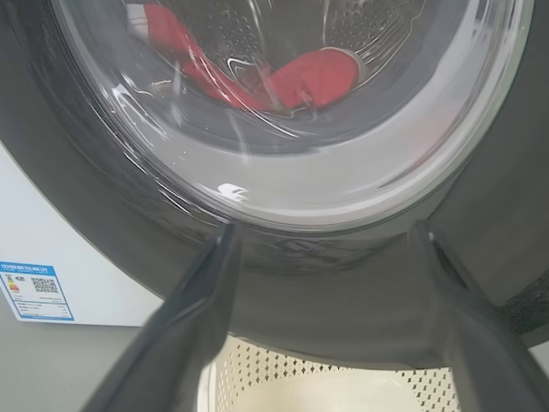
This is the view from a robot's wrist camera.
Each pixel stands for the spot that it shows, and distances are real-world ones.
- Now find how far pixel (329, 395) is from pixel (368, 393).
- Approximately 5.3 cm.
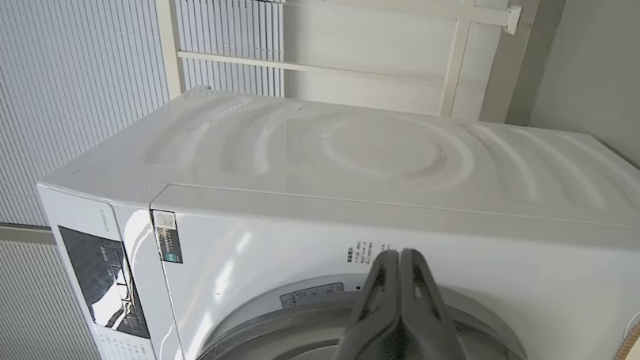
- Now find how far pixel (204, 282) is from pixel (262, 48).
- Approximately 97.4 cm.
